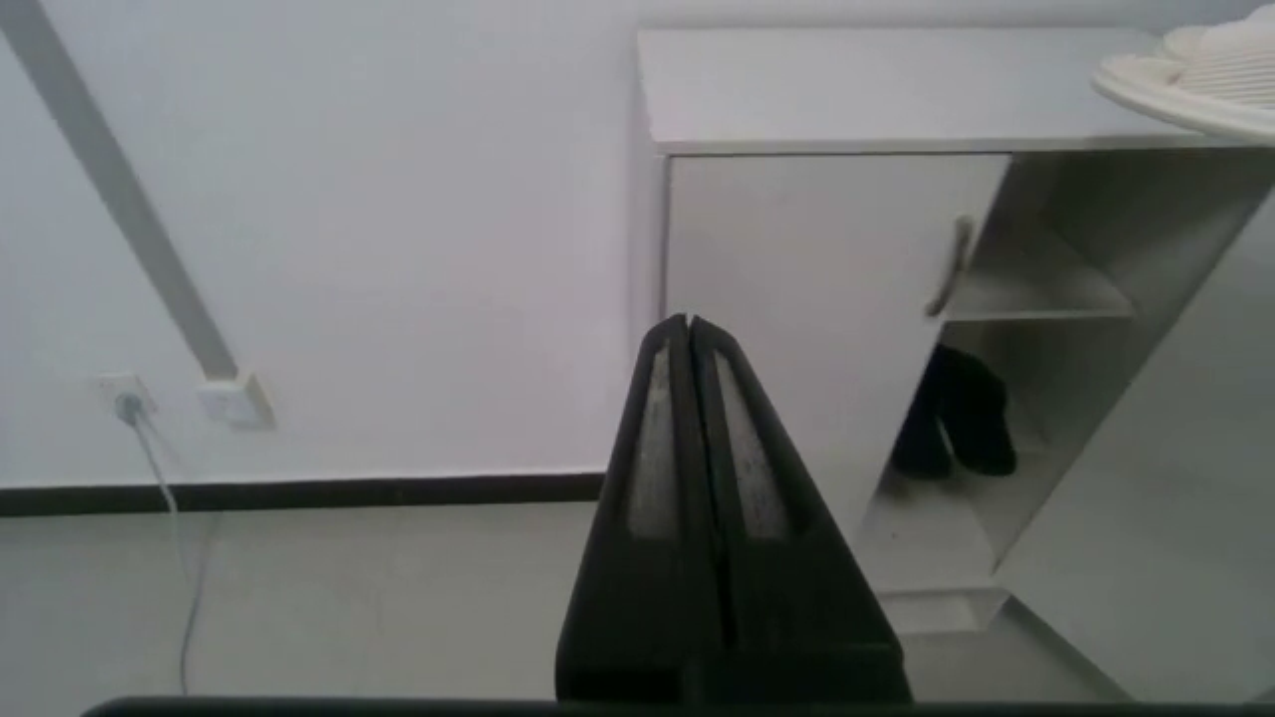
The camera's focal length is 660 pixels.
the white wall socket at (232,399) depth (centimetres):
82.8
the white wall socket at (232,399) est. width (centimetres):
7.9
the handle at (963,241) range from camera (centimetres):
44.3
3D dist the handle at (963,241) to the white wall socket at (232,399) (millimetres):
842
